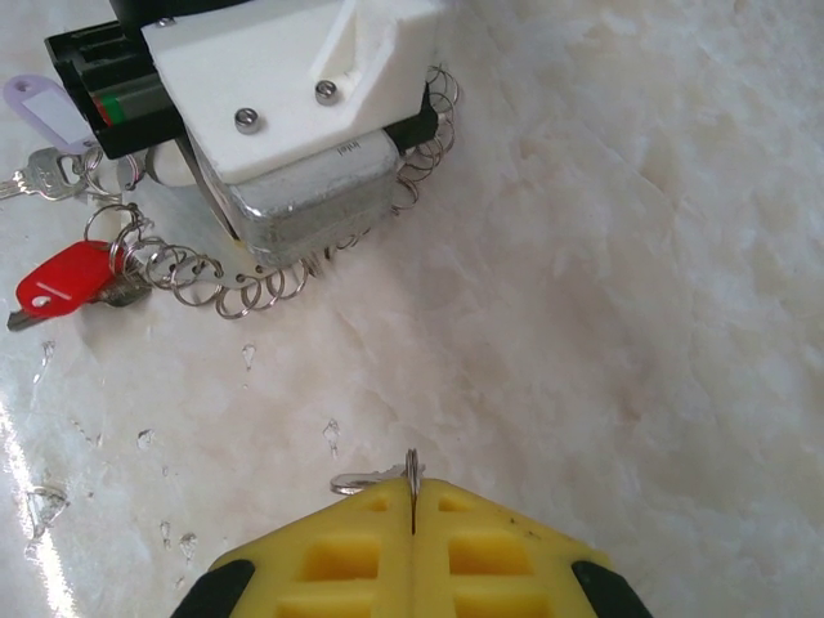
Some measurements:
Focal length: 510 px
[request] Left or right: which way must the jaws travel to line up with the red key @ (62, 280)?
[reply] The red key @ (62, 280)? left.
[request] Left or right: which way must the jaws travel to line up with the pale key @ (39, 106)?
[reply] The pale key @ (39, 106)? left.
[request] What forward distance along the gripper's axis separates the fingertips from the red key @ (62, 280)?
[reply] About 0.116 meters, forward only.
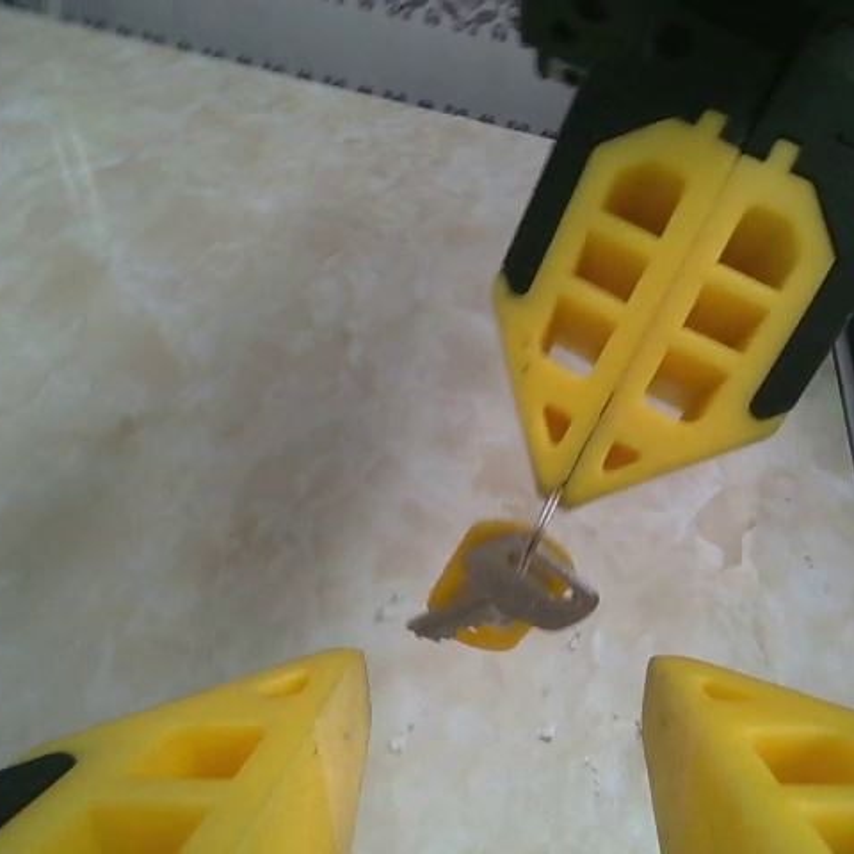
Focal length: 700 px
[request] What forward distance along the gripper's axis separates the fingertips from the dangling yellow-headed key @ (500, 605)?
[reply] About 0.032 meters, forward only.
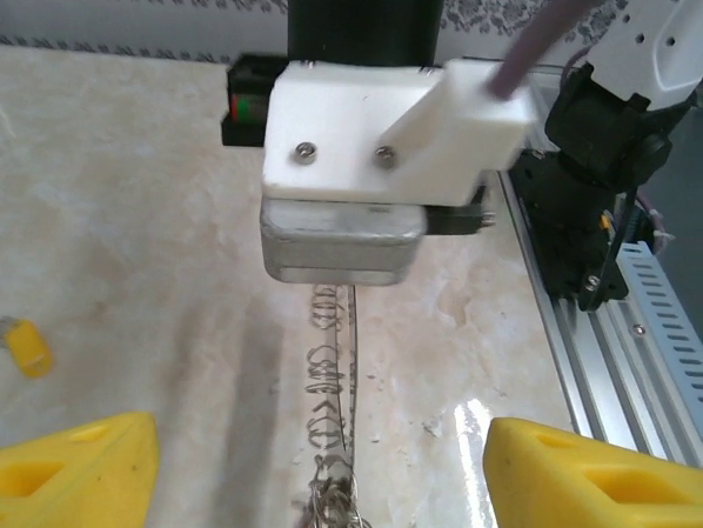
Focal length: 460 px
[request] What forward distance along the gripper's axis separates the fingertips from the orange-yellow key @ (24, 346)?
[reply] About 0.200 meters, forward only.
